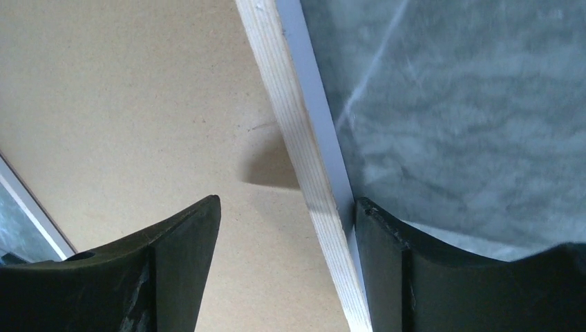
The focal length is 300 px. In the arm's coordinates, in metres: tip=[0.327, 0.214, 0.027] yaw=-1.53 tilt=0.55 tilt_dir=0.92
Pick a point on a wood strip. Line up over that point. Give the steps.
Wood strip: pixel (259, 14)
Going straight down, the gripper lands at: (294, 192)
Error right in the picture ~ -0.010 m
Error up in the picture ~ 0.083 m
Picture right, in the arm's axes = (cos(yaw), sin(yaw)) = (cos(-1.53), sin(-1.53)) = (0.041, -0.999)
Picture up, in the arm's axes = (-sin(yaw), cos(yaw)) = (0.999, 0.041)
Move = error right * picture right + error up * picture up = -0.010 * (0.041, -0.999) + 0.083 * (0.999, 0.041) = (0.083, 0.013) m
New position = tip + move = (0.327, 0.214) + (0.083, 0.013) = (0.410, 0.227) m
Distance to move = sqrt(0.083**2 + 0.013**2) = 0.084 m
Lined up already (within 0.02 m)? 0.084 >= 0.02, so no
